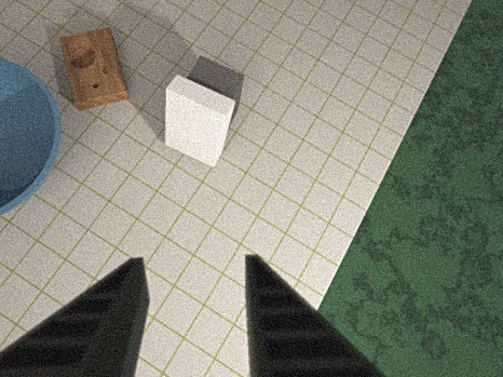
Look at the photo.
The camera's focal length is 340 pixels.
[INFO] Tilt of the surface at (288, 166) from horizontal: 0°
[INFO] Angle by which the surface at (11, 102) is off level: 56°
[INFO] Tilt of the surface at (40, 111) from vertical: 32°
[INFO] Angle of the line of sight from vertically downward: 16°
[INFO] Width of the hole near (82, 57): 1.1 inches
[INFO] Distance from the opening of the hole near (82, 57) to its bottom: 0.4 inches
